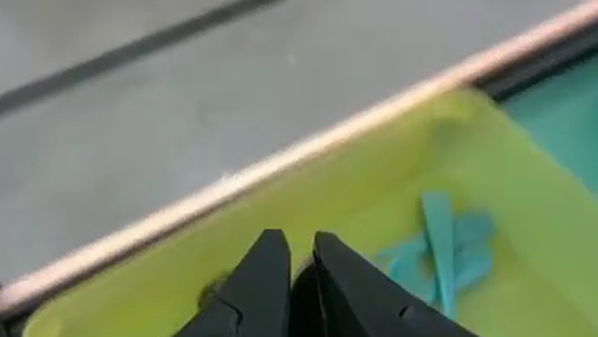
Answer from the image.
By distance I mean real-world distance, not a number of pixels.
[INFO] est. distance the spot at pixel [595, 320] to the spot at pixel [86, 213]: 1.2 meters
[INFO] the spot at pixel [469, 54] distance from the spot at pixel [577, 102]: 1.2 meters
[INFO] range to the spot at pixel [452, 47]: 1.5 meters
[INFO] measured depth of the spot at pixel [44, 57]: 1.5 meters
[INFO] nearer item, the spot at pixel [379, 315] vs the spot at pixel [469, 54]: The spot at pixel [379, 315]
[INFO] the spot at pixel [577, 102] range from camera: 0.4 meters
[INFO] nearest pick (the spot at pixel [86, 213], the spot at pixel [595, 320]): The spot at pixel [595, 320]
